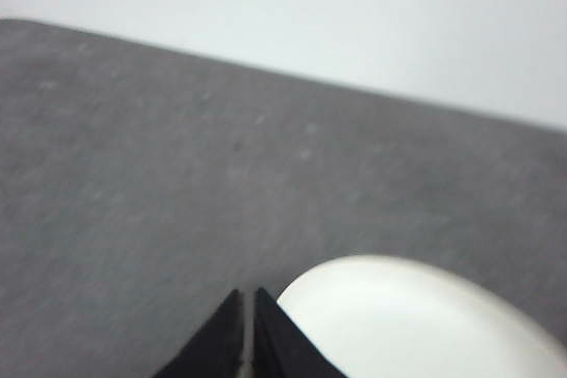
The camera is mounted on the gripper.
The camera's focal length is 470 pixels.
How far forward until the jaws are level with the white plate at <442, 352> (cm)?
14.4cm
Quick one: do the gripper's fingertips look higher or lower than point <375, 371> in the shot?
higher
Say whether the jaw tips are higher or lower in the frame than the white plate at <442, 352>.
higher
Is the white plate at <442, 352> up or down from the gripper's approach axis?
down
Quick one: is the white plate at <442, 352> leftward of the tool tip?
nope
